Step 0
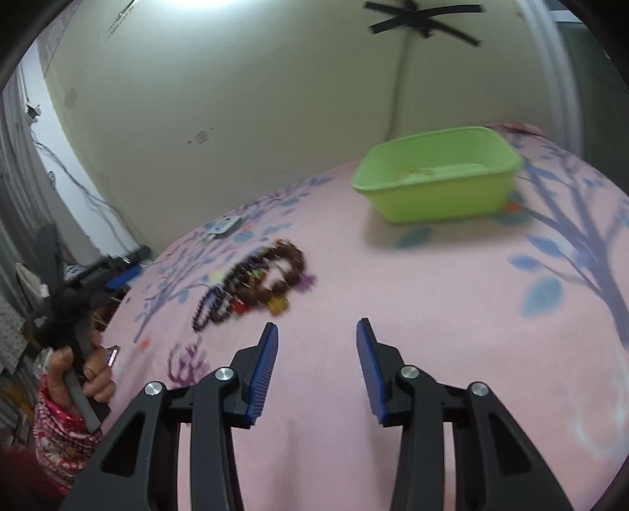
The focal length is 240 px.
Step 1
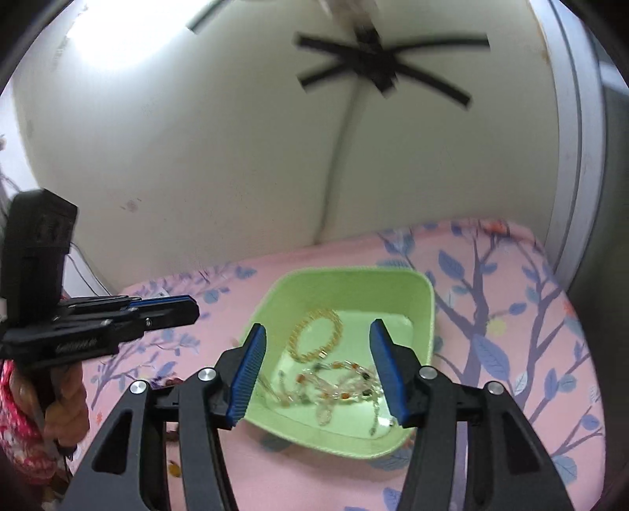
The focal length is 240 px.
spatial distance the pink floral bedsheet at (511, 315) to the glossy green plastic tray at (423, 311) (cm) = 10.9
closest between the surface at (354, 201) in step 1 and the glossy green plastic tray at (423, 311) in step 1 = glossy green plastic tray at (423, 311) in step 1
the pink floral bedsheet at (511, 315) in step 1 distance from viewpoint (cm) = 18.9
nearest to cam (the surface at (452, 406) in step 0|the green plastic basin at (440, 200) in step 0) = surface at (452, 406) in step 0
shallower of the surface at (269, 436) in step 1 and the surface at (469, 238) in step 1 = surface at (269, 436) in step 1
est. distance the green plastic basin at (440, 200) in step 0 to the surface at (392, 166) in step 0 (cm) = 13.9
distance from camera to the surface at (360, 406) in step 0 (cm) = 12.3
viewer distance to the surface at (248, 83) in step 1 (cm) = 22.2
